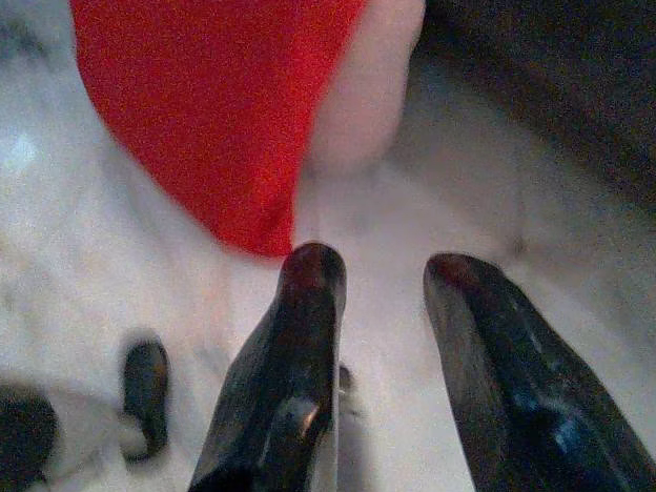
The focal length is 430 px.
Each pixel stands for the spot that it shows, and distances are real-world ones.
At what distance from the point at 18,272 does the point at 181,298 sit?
26.1 cm

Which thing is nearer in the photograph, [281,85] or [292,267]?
[292,267]

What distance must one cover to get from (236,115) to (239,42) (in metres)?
0.079

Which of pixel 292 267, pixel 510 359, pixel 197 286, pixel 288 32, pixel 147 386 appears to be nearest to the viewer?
pixel 510 359

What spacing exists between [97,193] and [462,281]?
71.1cm

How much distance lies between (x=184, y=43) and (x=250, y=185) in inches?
6.81

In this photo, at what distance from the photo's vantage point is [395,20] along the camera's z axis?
40.3 centimetres

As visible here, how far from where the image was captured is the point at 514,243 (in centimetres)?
69.5

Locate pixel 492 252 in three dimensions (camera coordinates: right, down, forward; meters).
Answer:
(0.266, 0.011, 0.687)

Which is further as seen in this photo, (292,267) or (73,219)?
(73,219)

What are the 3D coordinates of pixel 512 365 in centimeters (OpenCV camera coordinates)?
(2.7, 1.8, 6.3)

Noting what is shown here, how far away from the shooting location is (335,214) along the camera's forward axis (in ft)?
2.184

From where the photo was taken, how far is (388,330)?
25.23 inches

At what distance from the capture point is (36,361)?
65.0 centimetres

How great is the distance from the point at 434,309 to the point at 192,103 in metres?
0.415

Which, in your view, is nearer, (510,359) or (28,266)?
(510,359)

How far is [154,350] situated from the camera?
1.837 ft

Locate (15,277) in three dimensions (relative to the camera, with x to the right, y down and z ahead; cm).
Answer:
(-49.0, 4.8, 66.0)

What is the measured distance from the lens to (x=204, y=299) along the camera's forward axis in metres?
0.657

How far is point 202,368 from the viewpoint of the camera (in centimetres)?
63.9

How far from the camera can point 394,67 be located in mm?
468

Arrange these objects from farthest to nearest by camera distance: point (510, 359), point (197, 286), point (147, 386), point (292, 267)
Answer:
1. point (197, 286)
2. point (147, 386)
3. point (292, 267)
4. point (510, 359)

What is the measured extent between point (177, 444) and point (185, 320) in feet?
0.595
